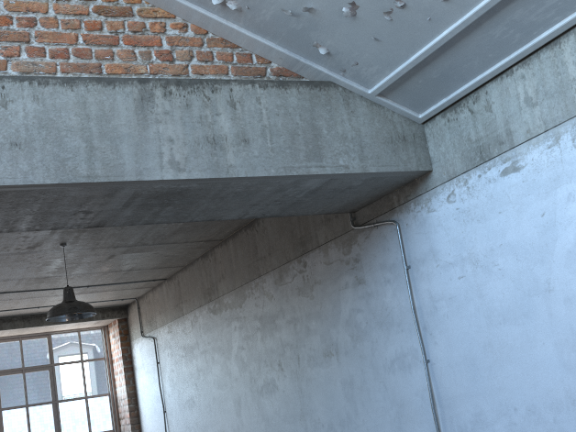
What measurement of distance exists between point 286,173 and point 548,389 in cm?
206

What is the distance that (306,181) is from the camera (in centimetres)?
551

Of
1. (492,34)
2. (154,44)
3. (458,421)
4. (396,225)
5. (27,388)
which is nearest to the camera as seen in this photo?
(492,34)

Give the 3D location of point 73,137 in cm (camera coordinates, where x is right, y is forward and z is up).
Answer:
(-126, 472, 46)

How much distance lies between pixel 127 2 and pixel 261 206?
1742 millimetres

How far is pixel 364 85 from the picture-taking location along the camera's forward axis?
5648mm

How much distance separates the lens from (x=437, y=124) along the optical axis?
18.8 feet

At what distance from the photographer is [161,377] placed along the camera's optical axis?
11568 millimetres

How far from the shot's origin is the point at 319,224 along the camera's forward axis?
23.9 feet

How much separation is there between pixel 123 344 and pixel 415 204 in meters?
8.07

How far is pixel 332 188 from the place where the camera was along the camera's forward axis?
582cm

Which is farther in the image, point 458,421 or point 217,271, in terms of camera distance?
point 217,271

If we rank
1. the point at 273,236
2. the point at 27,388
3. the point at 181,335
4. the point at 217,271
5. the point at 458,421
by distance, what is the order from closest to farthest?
the point at 458,421, the point at 273,236, the point at 217,271, the point at 181,335, the point at 27,388

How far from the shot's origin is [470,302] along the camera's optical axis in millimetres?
5527

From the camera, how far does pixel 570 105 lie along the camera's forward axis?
4688 millimetres

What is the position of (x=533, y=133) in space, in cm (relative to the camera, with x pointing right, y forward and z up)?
(145, 495, 49)

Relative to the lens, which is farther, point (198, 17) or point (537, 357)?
point (198, 17)

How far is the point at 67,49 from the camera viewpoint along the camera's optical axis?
497 cm

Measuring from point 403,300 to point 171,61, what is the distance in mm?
2489

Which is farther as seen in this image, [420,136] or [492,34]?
[420,136]

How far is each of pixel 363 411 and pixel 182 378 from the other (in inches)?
177

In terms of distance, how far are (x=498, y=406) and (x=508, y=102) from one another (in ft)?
6.36

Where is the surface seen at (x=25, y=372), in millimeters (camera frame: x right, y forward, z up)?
(-4250, 12861, -2538)
